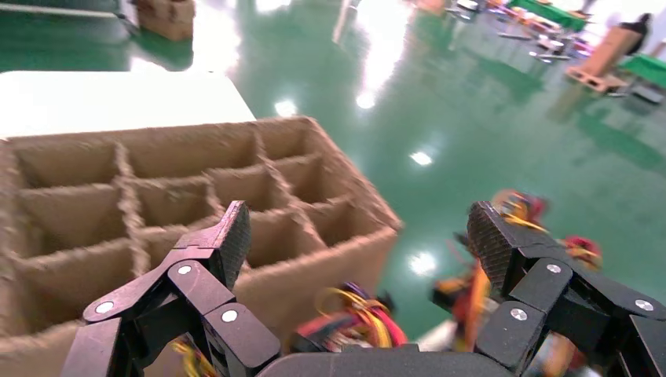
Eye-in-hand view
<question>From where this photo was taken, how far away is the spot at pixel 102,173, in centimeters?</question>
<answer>44.3 centimeters.</answer>
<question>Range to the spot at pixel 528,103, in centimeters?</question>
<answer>401.8 centimeters.</answer>
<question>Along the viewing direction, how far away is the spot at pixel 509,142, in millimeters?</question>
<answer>3131 millimeters.</answer>
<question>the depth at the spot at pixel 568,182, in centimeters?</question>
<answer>290.6 centimeters.</answer>
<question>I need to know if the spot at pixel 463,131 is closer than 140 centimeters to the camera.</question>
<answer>No.</answer>
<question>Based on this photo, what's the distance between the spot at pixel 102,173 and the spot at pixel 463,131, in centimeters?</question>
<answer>300.6 centimeters.</answer>
